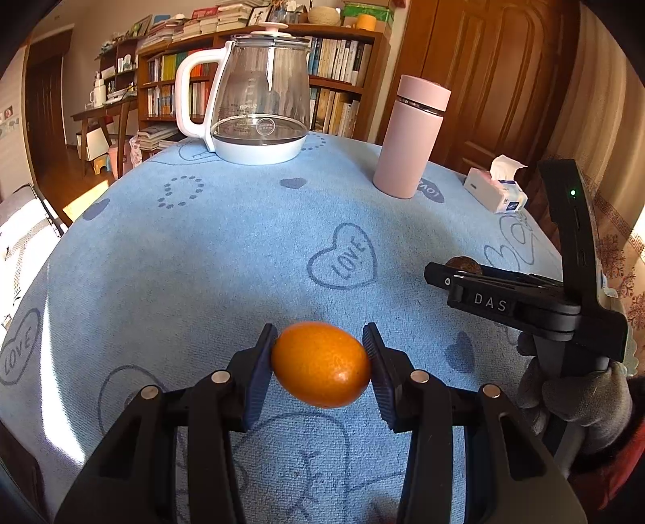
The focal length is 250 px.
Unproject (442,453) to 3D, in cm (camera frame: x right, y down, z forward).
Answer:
(3.0, 4.7, 4.3)

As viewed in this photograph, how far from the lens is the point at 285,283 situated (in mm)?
179

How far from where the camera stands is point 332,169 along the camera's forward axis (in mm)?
330

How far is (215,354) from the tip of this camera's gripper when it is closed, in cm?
6.4

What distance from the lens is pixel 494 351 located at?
164 mm

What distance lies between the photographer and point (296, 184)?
27.6cm

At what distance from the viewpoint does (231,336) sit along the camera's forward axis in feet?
0.465

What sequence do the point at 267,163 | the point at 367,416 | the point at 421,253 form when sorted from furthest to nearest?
the point at 267,163
the point at 421,253
the point at 367,416

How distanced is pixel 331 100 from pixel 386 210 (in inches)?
34.97

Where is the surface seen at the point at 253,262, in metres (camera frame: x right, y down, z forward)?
(-0.051, -0.002, 0.186)

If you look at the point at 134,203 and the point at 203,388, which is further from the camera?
the point at 134,203

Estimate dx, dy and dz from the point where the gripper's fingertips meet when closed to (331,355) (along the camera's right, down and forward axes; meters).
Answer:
(0.005, -0.001, -0.041)

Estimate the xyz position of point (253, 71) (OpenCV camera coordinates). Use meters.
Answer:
(-0.085, -0.246, 0.234)

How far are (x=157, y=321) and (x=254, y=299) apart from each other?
0.069 metres

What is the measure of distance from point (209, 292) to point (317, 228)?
4.48 inches

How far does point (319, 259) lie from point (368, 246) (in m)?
0.051

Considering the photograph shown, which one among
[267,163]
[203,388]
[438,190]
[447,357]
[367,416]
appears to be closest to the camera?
[203,388]

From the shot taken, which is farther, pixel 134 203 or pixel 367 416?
pixel 134 203

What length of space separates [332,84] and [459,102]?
23.06 inches

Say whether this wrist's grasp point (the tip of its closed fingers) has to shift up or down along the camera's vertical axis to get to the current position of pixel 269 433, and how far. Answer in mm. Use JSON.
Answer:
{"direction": "down", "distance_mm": 53}

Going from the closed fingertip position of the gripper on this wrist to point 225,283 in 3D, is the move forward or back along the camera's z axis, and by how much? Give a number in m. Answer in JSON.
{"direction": "forward", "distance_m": 0.037}

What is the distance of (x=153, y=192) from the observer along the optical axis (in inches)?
8.54

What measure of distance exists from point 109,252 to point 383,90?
1215 mm

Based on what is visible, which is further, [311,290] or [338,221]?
[338,221]

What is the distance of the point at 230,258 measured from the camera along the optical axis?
7.20 inches

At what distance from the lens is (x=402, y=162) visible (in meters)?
0.279

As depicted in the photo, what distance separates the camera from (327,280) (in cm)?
18.7
